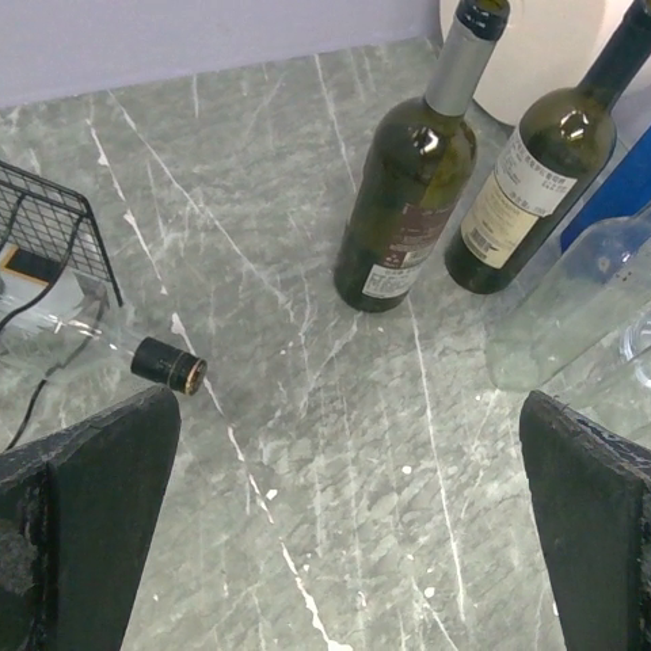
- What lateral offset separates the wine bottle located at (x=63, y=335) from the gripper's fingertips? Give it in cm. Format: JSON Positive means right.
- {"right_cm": -23.4}
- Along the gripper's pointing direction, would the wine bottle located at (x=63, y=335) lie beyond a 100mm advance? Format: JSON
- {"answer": true}
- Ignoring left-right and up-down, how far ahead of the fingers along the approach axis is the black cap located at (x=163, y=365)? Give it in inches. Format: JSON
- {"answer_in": 6.3}
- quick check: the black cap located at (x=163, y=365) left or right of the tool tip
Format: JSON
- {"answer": "left"}
